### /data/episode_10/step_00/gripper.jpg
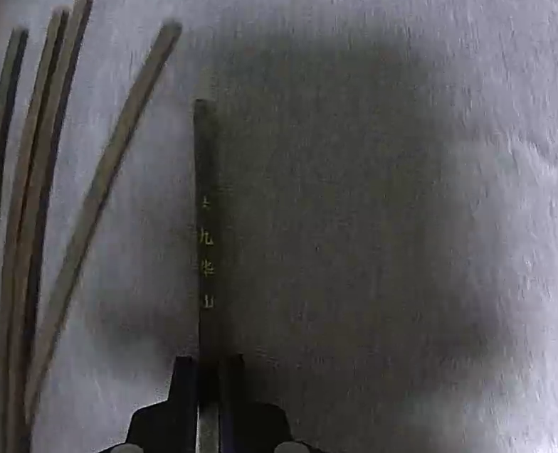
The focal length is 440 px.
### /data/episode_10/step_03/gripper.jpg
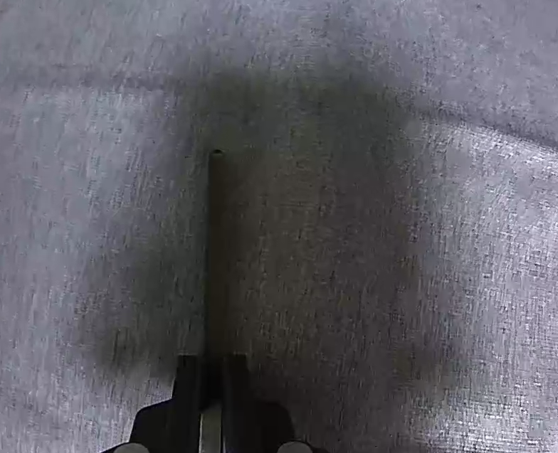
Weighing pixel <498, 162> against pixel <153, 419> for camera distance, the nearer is pixel <153, 419>.
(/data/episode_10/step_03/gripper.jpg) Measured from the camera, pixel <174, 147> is 145 mm away.
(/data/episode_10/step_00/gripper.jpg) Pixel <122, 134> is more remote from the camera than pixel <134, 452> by 69 mm.
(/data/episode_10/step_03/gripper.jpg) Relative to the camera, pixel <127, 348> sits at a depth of 126 mm.
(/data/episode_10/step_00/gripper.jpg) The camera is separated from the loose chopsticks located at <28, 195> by 137 mm.
